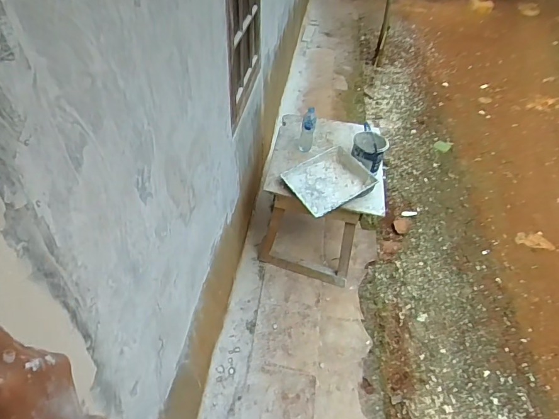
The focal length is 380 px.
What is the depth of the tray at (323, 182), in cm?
173.9
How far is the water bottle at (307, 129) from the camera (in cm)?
186.9
